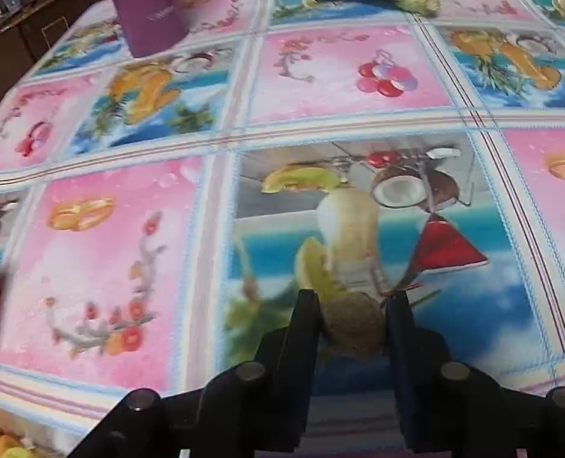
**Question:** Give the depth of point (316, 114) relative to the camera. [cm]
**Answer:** 20.8 centimeters.

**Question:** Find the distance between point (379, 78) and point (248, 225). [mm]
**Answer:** 134 millimeters.

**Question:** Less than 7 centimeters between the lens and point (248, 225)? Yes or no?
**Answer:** No.

